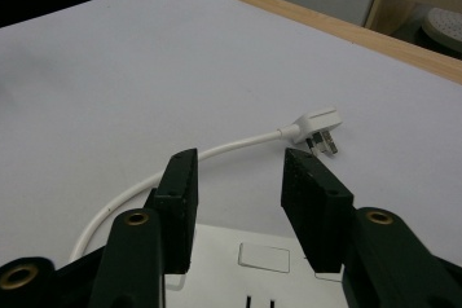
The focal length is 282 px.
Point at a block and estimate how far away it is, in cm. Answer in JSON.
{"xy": [263, 256], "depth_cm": 16.5}
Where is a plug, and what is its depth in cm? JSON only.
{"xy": [320, 123], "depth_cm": 22.8}
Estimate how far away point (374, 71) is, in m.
0.33
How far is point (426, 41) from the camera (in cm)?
150.7
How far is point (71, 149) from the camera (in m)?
0.26
